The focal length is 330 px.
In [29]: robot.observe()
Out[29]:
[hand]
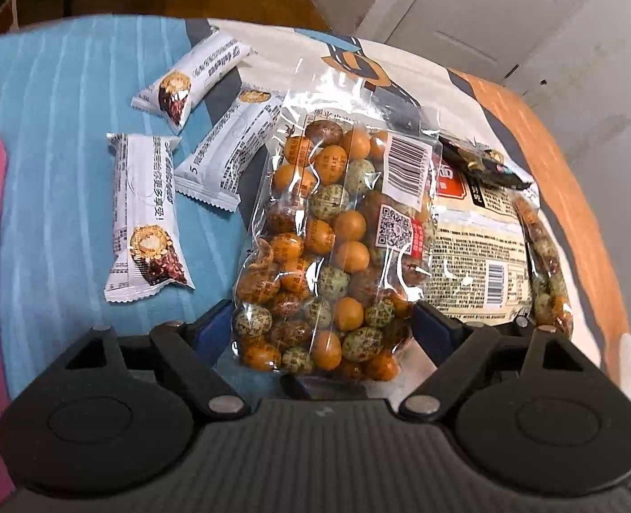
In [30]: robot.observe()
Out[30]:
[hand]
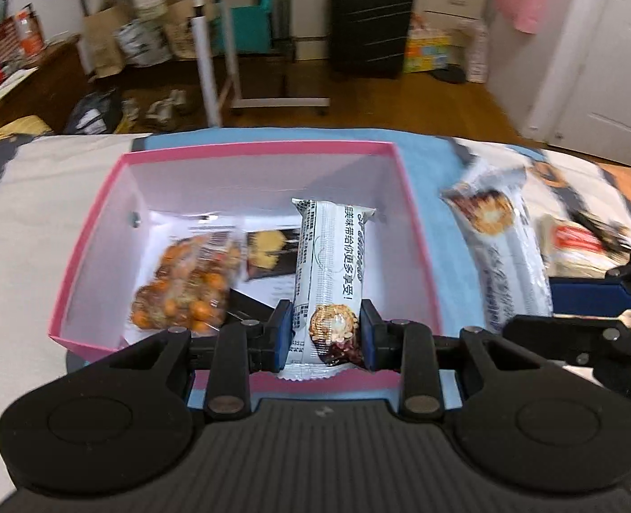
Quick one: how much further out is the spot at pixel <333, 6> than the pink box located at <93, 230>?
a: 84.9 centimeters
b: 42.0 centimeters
a
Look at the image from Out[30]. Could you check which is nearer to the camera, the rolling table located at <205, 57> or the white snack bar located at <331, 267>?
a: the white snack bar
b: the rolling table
a
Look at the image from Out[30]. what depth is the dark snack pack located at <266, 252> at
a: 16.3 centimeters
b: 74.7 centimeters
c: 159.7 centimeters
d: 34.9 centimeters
d
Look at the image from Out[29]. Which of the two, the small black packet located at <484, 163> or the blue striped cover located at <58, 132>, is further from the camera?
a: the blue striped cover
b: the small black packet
b
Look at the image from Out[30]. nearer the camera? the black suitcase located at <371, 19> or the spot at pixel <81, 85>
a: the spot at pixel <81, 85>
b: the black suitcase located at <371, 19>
a
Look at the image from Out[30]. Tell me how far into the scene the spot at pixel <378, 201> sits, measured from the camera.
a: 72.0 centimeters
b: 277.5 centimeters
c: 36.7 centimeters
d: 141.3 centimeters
c
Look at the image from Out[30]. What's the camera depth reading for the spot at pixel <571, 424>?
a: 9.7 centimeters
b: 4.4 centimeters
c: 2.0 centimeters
b
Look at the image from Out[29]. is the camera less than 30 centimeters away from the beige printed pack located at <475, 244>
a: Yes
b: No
a
